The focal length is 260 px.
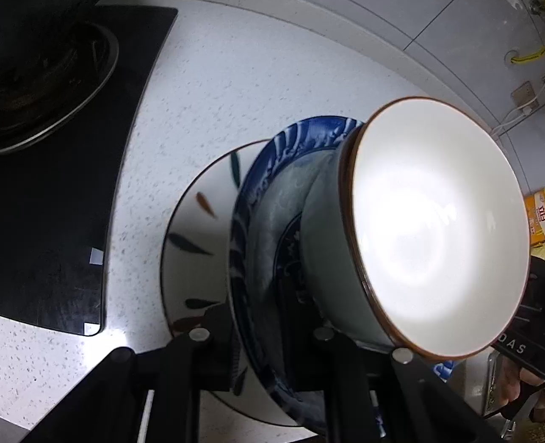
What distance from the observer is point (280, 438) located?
0.15 m

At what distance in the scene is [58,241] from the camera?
0.445 feet

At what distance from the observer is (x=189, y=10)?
271mm

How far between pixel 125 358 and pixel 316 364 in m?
0.06

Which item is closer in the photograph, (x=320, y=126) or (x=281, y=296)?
(x=281, y=296)

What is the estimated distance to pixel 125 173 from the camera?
0.17m

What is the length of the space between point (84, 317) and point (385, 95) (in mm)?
487

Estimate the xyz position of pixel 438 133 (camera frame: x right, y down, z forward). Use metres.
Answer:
(0.084, -0.044, 0.107)

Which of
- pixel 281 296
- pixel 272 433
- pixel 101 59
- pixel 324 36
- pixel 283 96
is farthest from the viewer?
pixel 324 36

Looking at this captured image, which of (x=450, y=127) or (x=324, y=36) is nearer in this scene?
(x=450, y=127)

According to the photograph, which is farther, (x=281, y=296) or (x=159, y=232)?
(x=159, y=232)

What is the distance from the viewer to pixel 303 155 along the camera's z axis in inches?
4.87

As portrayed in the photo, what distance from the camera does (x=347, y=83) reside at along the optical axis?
1.099 ft

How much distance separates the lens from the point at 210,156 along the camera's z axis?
208 millimetres

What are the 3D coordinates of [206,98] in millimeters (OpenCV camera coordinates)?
(-64, -119, 226)

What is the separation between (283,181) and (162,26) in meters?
0.29

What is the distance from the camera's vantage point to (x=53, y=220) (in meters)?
0.14

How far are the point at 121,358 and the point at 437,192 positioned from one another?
161mm

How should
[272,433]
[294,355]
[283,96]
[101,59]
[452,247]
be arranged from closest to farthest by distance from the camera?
[294,355], [452,247], [272,433], [101,59], [283,96]

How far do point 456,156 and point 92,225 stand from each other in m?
0.23

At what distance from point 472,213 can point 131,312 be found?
0.22 metres

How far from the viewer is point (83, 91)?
6.53 inches

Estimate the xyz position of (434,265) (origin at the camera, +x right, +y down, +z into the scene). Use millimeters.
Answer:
(92, 25, 126)
